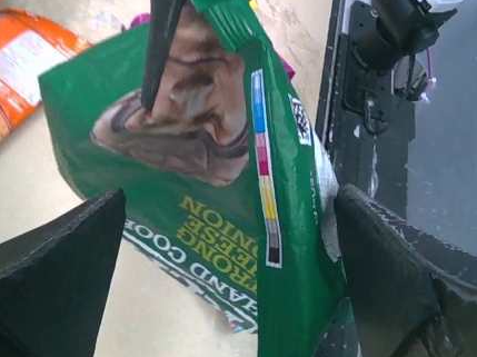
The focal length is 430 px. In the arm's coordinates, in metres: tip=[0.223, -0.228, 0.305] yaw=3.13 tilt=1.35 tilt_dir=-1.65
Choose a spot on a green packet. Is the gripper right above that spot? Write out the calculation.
Green packet: pixel (215, 168)
Going straight down, the gripper lands at: (229, 195)
Error right in the image ~ 0.000 m
Error up in the image ~ 0.019 m
Image right, in the arm's axes = (cos(yaw), sin(yaw)) = (cos(3.13), sin(3.13)) = (-1.000, 0.012)
Image up, in the arm's axes = (-sin(yaw), cos(yaw)) = (-0.012, -1.000)
Move = error right * image right + error up * image up = 0.000 * (-1.000, 0.012) + 0.019 * (-0.012, -1.000) = (0.000, -0.019) m
Goal = tip + move = (0.223, -0.228) + (0.000, -0.019) = (0.223, -0.247) m
Distance to move = sqrt(0.000**2 + (-0.019)**2) = 0.019 m
Lined up (within 0.02 m)? 0.019 < 0.02, so yes
